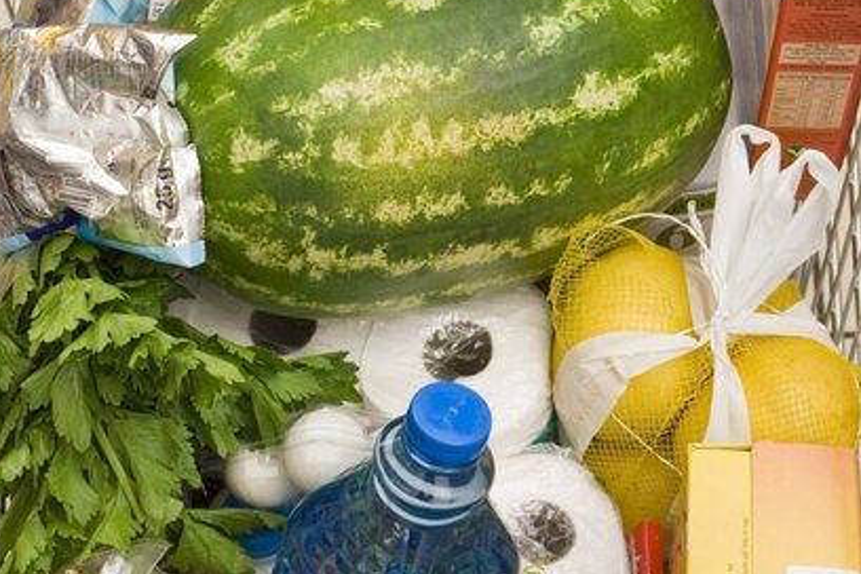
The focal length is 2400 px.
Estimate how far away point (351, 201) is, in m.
1.318
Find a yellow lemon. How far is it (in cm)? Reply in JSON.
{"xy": [788, 395], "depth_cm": 131.2}
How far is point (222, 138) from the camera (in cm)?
131.9
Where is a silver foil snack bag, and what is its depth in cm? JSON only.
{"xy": [91, 140], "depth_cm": 129.8}
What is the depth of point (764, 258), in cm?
132.9
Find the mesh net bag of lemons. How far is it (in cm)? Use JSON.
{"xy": [695, 336], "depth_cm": 134.1}
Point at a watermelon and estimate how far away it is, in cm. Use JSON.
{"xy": [442, 87], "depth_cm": 131.7}
